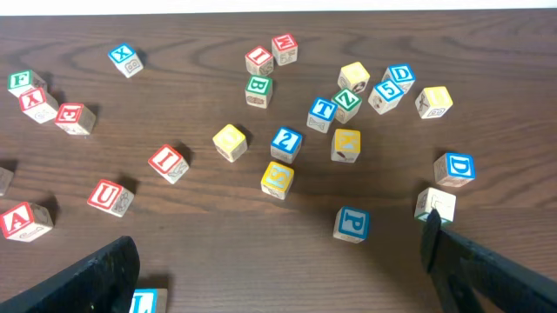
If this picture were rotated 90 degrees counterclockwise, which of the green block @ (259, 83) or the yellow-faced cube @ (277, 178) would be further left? the green block
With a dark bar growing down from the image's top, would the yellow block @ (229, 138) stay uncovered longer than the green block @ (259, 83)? yes
